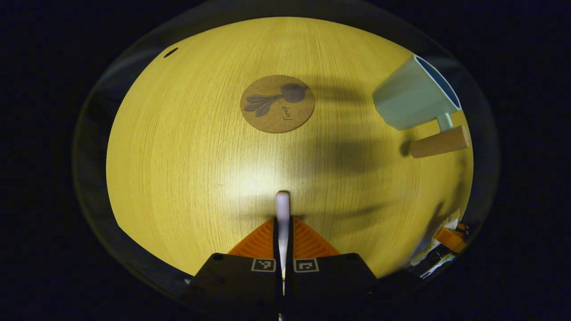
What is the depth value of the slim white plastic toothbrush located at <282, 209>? about 142 mm
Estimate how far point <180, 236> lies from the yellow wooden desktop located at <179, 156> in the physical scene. about 141 mm
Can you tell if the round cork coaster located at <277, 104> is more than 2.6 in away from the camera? yep
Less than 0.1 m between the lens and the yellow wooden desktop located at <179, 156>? nope
